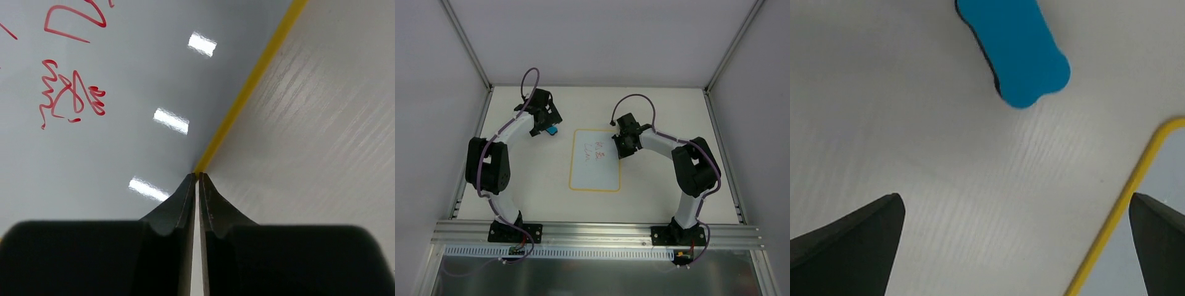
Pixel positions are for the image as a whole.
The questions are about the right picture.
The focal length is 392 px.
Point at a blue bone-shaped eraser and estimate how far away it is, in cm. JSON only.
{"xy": [1014, 32], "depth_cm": 20.0}
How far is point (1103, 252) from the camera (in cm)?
27.1
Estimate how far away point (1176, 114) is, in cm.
25.2
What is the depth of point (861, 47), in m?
0.201
